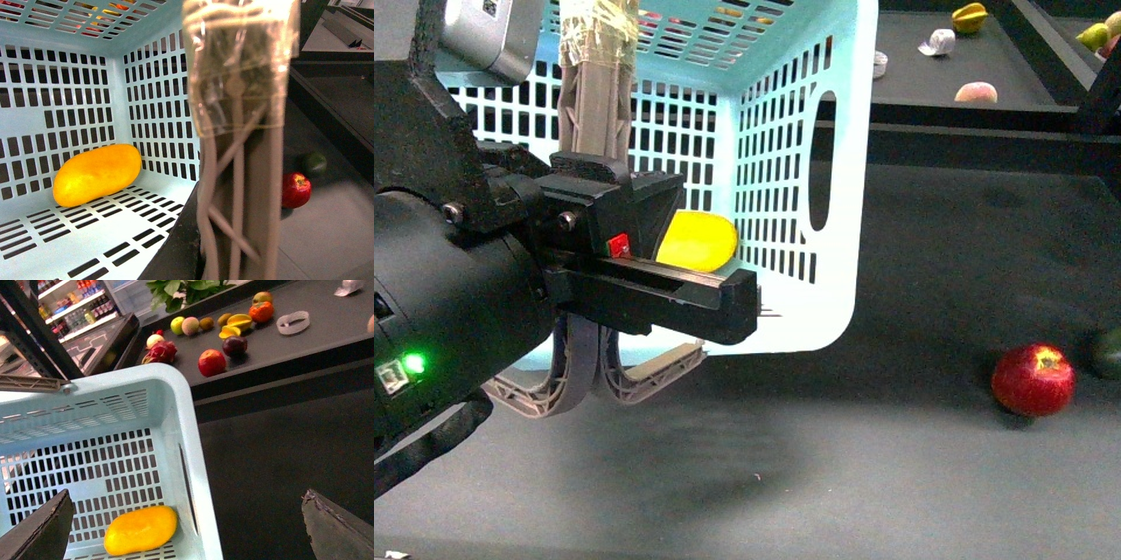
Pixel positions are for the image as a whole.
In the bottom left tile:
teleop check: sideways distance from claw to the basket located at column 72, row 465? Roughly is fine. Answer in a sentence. The TCP must translate sideways to align with the basket located at column 72, row 465, by 160 mm left.
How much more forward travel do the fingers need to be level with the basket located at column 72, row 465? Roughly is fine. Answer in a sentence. The gripper's remaining advance to be level with the basket located at column 72, row 465 is 326 mm.
